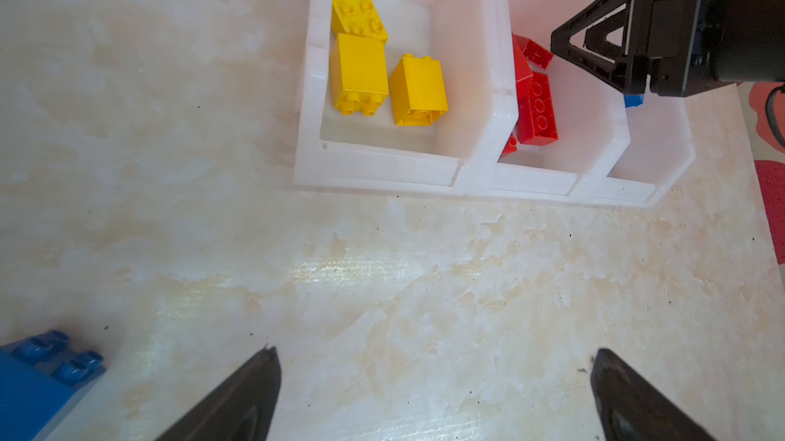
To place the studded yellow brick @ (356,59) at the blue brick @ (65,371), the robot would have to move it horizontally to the left in the image.
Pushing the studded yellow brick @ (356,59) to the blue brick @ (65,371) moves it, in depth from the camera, closer
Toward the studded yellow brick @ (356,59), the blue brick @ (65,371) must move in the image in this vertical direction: up.
